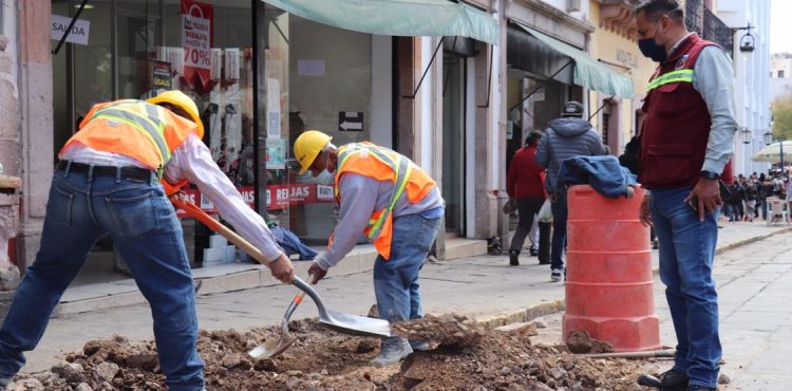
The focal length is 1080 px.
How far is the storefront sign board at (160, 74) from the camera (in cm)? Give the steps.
Edge pixels: (162, 60), (162, 88)
Physical size ~ 27.0 cm
Apparent size = 88 - 60 = 28 px
Depth = focal length * physical size / apparent size = 1080 * 27.0 / 28 = 1041.4 cm
